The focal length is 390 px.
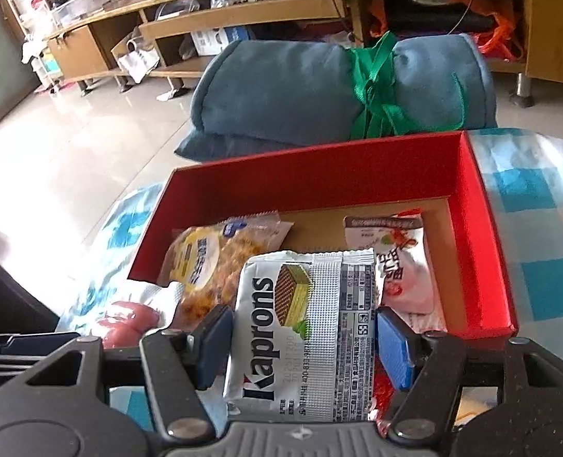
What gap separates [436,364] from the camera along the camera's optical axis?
7.7 cm

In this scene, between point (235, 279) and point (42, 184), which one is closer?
point (235, 279)

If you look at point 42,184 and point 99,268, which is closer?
point 99,268

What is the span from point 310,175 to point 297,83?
13.1 centimetres

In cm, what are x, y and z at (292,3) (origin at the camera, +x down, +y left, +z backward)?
(-51.1, -2.1, -77.0)

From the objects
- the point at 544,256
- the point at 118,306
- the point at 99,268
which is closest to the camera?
the point at 118,306

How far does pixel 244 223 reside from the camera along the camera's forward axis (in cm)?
31.7

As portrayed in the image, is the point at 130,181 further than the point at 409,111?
Yes

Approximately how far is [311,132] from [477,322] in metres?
0.259

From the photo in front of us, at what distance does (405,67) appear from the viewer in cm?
40.5

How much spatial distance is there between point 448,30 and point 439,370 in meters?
0.890

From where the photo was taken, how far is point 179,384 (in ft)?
0.236

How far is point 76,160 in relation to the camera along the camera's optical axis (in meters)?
1.220

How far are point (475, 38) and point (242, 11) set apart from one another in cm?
56.2

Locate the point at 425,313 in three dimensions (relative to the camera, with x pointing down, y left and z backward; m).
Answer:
(0.061, -0.102, -0.256)

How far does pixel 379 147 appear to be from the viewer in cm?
31.2

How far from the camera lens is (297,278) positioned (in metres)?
0.141

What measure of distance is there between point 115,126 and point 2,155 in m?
0.950

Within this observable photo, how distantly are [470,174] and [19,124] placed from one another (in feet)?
7.751

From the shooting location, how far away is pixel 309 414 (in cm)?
11.9

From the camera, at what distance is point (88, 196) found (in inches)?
40.54

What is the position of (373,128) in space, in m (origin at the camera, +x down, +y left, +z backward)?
(-0.108, -0.098, -0.398)

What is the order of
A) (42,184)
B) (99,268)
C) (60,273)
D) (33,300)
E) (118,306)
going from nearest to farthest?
(118,306), (99,268), (33,300), (60,273), (42,184)
